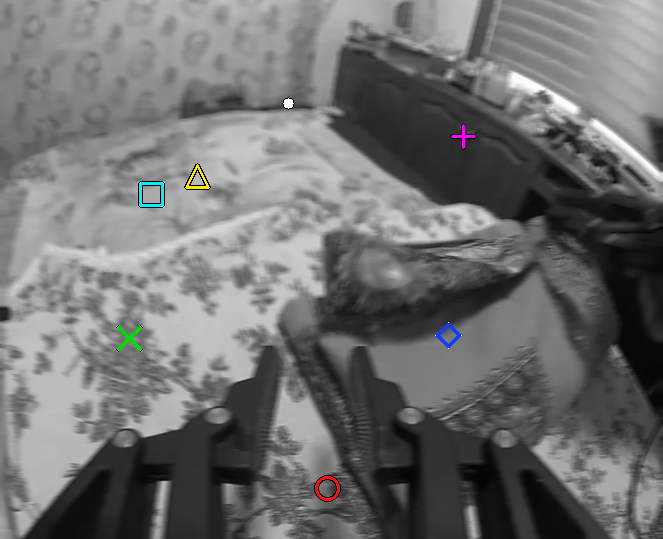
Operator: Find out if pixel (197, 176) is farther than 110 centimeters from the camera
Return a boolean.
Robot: False
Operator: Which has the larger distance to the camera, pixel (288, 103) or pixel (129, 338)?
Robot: pixel (288, 103)
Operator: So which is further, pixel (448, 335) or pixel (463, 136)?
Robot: pixel (463, 136)
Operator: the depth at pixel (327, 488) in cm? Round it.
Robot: 14
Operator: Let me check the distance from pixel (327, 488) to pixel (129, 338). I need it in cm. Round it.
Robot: 16
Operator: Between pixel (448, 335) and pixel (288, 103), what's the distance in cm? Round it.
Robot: 206
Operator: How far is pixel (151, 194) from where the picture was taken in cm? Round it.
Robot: 72
